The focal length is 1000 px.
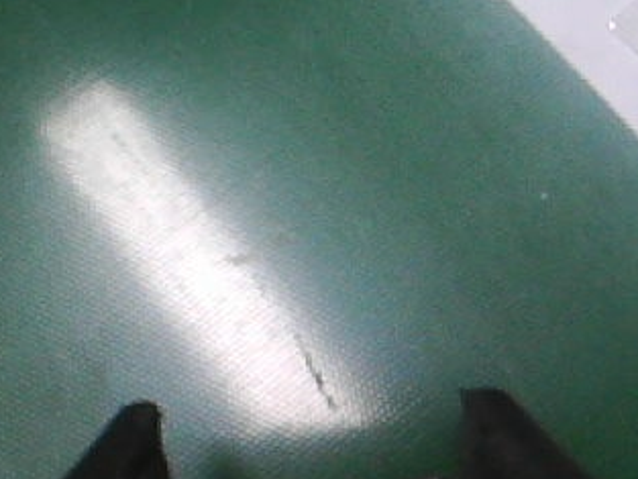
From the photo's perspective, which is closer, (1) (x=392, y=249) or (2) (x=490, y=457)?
(2) (x=490, y=457)

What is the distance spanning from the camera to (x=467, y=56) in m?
0.17

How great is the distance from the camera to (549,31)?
0.831 ft

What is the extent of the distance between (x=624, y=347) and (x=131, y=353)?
80 mm

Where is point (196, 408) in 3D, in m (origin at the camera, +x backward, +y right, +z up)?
(-0.163, -0.020, -0.027)

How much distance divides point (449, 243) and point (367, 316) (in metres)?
0.02

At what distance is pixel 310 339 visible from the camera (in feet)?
0.54

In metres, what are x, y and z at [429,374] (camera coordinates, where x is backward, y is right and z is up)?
(-0.164, 0.018, -0.022)

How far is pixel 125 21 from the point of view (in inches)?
7.05

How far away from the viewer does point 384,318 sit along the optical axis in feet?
0.55

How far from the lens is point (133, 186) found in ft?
0.56

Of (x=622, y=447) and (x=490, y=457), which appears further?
(x=622, y=447)

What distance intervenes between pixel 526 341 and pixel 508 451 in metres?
0.07

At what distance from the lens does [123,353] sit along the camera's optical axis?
0.17m

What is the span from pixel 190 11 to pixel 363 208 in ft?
0.16

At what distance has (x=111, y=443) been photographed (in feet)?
0.33

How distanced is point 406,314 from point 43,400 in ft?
0.20

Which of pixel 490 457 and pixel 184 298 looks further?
pixel 184 298

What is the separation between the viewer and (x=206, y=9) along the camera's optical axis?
17.9cm

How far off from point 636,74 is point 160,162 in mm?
134

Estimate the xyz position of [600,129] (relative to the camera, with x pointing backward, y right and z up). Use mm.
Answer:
(-171, 48, 19)
